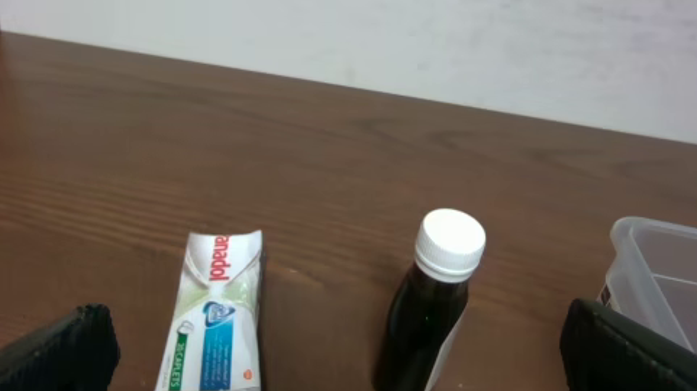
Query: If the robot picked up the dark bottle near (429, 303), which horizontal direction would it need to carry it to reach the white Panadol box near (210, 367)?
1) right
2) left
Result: 2
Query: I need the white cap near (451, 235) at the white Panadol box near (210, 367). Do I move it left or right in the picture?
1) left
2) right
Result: 1
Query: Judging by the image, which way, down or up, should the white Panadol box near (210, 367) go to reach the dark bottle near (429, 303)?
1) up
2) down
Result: 1
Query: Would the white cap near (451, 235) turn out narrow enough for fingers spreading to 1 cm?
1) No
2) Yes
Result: 1
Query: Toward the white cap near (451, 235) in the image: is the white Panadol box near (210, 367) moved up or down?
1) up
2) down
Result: 1
